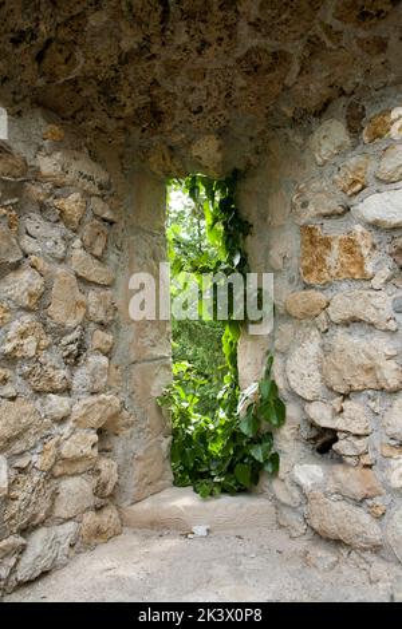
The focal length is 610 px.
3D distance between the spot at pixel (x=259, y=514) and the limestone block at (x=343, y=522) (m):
0.27
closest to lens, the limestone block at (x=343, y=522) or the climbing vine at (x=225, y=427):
limestone block
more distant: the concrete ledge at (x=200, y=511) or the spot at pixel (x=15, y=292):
concrete ledge at (x=200, y=511)
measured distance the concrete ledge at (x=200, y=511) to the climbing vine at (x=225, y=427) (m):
0.26
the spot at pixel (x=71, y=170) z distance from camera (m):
1.58
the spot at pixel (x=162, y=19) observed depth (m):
1.42
